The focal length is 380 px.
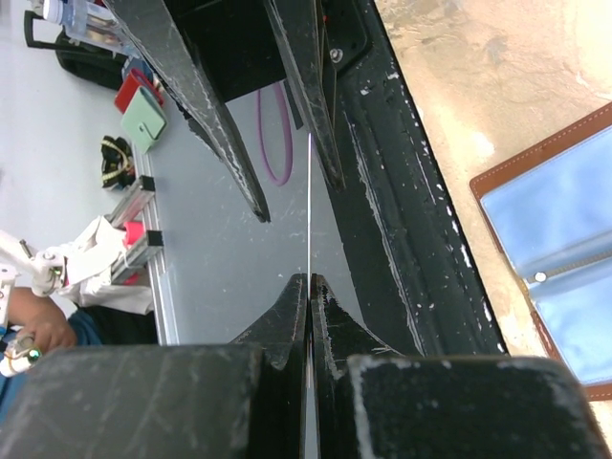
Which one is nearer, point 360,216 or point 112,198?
point 360,216

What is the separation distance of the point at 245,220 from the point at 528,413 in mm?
462

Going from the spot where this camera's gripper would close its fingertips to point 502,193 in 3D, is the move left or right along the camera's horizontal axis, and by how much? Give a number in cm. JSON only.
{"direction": "right", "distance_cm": 12.9}

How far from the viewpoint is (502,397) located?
31 mm

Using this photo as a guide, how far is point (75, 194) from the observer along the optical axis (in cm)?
220.7

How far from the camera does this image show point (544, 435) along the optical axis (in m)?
0.03

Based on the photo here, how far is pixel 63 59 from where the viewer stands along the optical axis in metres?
2.27

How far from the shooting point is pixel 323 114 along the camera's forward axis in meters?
0.14

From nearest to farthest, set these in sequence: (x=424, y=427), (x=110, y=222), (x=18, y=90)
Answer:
(x=424, y=427) → (x=110, y=222) → (x=18, y=90)

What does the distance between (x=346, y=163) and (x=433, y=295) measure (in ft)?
0.47

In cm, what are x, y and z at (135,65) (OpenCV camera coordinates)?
(-31.8, -30.3, 66.5)

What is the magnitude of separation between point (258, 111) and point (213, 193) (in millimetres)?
142

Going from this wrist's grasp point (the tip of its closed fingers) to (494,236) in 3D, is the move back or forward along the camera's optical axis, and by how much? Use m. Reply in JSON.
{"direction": "forward", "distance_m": 0.110}

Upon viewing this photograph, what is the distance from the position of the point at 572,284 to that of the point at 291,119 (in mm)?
307

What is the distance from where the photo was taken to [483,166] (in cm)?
27.3

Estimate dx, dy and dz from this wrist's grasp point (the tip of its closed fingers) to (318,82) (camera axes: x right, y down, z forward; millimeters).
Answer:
(3, -74, -10)

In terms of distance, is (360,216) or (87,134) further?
(87,134)

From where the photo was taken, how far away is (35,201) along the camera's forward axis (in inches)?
81.18

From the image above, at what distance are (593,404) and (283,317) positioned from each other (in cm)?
23.3

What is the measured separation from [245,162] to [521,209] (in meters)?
0.19

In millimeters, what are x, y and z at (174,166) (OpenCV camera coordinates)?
(-234, -115, 630)

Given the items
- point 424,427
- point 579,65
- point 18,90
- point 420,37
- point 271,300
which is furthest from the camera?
point 18,90

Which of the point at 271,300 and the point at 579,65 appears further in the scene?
the point at 271,300

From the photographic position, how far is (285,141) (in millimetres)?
423

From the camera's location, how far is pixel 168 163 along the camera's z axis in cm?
64.6

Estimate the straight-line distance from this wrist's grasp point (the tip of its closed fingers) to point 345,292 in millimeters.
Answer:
214

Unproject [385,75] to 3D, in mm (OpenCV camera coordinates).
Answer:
(64, -142, 331)
